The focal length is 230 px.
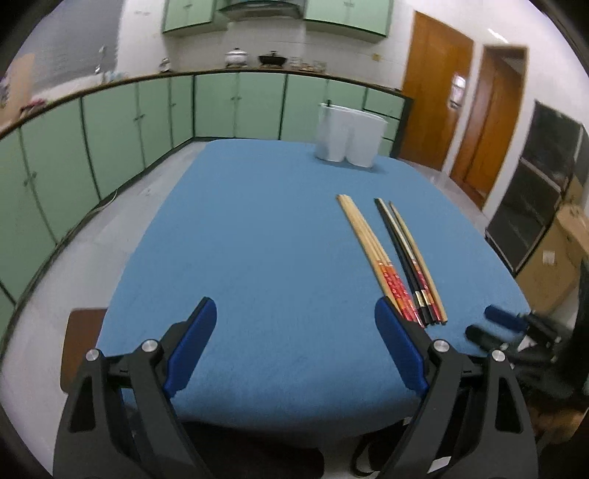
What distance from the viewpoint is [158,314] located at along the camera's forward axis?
166 mm

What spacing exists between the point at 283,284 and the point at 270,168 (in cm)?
27.1

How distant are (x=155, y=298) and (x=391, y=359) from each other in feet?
0.717

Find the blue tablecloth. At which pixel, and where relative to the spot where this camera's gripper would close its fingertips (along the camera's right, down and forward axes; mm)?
[258,240], offset (-42, -37, 127)

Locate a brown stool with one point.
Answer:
(81,339)

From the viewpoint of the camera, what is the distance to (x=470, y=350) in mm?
165

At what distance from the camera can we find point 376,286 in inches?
8.83

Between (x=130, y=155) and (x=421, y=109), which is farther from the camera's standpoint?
(x=421, y=109)

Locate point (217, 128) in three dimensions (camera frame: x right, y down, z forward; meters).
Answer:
(-0.811, -1.165, 2.033)

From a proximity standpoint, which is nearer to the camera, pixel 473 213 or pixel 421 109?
pixel 473 213

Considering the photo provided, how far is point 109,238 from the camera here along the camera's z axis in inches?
34.73

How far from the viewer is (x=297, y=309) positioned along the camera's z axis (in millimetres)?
194

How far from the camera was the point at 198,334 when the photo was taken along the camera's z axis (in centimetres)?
9.0

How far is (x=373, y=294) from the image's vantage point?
0.216 m

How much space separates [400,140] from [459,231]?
2.011m

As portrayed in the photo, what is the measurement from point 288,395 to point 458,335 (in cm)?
18.5

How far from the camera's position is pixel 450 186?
2141mm

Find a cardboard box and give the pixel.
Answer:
(563,258)

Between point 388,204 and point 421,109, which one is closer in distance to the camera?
point 388,204

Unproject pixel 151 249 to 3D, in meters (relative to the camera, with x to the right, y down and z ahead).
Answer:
(-0.166, 0.009, 0.223)

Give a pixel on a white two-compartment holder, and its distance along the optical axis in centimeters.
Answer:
(350, 136), 45.1 centimeters
